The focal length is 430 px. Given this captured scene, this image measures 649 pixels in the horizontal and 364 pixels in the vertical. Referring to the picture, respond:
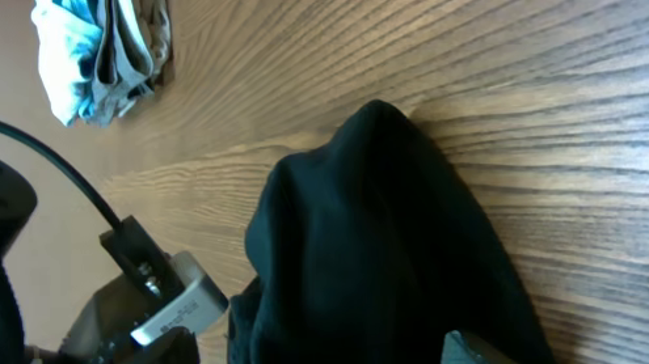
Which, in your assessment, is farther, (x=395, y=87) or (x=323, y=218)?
(x=395, y=87)

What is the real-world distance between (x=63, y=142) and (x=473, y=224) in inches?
34.37

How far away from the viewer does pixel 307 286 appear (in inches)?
7.62

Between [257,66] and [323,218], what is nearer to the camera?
[323,218]

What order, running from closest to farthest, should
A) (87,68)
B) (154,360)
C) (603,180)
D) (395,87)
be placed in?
(154,360) → (603,180) → (395,87) → (87,68)

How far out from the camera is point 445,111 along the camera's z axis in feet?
0.687

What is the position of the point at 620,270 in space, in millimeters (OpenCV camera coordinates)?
(109, 33, 155)

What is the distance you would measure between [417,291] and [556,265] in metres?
0.060

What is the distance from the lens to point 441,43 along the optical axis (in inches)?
8.22

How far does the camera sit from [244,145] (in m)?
0.369

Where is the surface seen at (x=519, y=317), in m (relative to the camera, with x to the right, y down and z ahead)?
(0.083, 0.058, 0.180)

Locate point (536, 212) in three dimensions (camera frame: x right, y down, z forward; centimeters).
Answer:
(8.9, 1.3, 17.8)

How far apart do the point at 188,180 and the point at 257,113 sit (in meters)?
0.170

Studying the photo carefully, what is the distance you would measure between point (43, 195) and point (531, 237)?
892 millimetres

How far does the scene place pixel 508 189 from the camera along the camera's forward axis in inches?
7.38

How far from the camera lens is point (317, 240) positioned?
0.193 m

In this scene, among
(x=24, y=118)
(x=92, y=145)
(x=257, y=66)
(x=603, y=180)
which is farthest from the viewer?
(x=92, y=145)

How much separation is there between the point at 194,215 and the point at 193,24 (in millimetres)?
201

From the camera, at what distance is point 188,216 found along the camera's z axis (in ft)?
1.594

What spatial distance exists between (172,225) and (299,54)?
0.327 meters

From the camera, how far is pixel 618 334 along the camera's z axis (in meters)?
0.157

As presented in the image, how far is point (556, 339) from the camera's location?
0.175 metres

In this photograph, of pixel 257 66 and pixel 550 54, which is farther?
pixel 257 66
